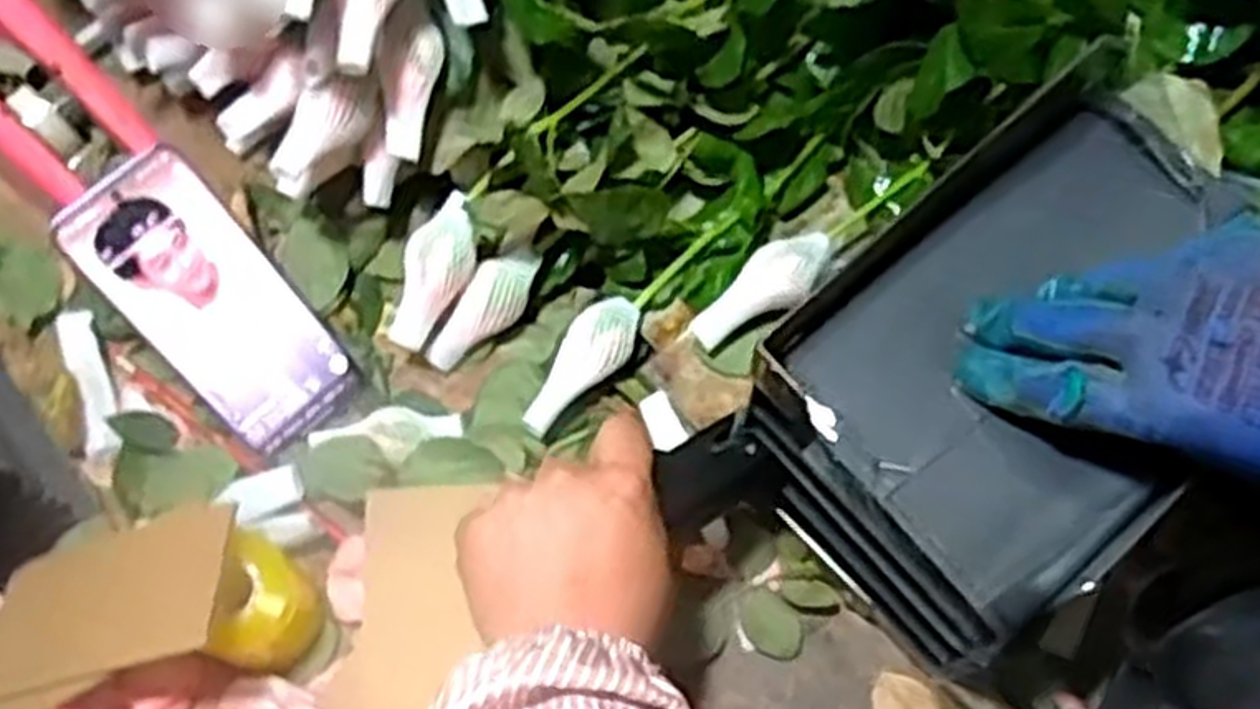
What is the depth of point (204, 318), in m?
0.581
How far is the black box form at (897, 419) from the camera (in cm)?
48.7
